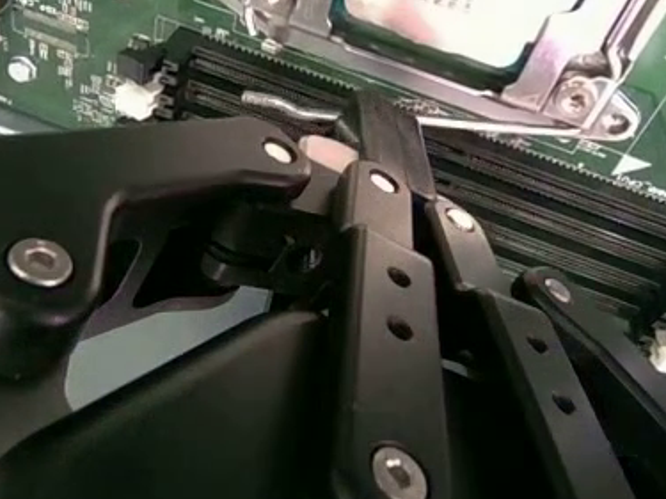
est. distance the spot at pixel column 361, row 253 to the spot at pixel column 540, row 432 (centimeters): 3.2
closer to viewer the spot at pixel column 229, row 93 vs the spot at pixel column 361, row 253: spot at pixel column 361, row 253
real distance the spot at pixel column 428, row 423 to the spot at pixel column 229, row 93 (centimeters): 11.9
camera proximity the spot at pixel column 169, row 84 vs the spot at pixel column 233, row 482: spot at pixel column 233, row 482
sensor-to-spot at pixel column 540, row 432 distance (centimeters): 8.2
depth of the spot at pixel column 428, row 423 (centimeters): 7.5
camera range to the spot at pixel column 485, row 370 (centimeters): 9.7
